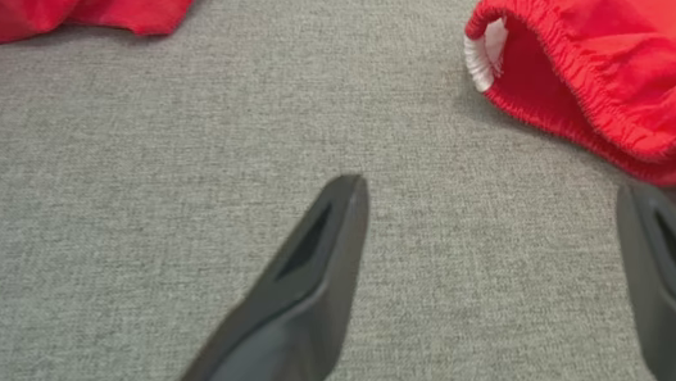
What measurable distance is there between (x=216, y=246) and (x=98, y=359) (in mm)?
43

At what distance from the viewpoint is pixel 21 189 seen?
0.222 metres

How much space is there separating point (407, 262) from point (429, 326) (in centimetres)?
2.2

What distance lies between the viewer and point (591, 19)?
217 mm

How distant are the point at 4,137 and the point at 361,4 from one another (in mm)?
148

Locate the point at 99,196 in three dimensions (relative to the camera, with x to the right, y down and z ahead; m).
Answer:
(-0.074, 0.002, 0.217)

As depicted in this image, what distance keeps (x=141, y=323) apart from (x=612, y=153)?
16.0 centimetres

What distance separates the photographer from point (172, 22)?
27.2cm

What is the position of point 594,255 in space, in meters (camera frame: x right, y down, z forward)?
(0.081, 0.021, 0.190)

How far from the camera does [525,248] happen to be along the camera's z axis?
19.3 centimetres

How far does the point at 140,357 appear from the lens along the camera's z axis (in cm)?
18.1

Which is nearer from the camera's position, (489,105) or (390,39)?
(489,105)

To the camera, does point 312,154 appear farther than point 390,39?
No

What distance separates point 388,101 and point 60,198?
0.371 feet

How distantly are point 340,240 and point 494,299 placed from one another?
108 millimetres

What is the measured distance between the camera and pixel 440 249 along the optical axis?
196 mm

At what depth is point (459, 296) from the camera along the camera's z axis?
185 millimetres

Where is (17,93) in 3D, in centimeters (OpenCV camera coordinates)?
(-11.6, -3.6, 25.5)

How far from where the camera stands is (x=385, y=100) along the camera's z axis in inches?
9.50

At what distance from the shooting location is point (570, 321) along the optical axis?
0.581 ft
